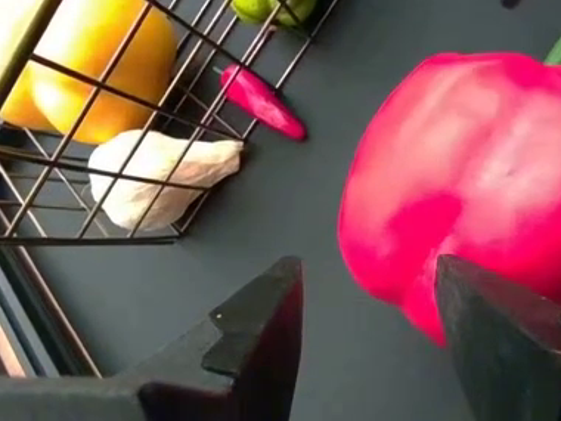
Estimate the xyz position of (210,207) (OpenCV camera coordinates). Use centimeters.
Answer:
(-3.4, -0.2, 24.0)

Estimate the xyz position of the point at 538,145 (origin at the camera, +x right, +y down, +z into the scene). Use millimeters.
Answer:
(54, -14, 96)

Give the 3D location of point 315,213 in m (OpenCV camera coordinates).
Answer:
(0.015, 0.001, 0.207)

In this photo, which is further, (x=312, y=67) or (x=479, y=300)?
(x=312, y=67)

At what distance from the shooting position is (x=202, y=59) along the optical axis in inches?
10.22

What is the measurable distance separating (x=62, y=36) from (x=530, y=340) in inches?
8.28

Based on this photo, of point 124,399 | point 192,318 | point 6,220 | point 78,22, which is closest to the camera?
point 124,399

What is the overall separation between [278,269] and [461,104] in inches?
2.22

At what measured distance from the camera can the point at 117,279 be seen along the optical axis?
0.267 m

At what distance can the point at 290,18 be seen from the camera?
20.7 centimetres

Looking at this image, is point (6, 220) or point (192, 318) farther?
point (6, 220)

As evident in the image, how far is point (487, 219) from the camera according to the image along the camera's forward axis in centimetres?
10.1

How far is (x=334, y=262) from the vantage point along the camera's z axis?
0.198 m

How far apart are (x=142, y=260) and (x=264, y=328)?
20.2cm

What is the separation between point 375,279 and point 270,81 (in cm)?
13.5

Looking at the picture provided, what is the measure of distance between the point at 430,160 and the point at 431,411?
4.06 inches

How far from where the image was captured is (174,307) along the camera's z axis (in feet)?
0.791

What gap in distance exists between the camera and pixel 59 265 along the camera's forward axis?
0.299 m

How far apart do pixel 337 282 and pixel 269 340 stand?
0.126 m

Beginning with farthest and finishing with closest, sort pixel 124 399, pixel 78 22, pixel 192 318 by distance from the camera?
pixel 192 318, pixel 78 22, pixel 124 399

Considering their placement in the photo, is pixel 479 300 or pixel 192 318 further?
pixel 192 318

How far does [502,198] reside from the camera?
9.9 cm

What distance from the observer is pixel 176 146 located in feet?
0.726
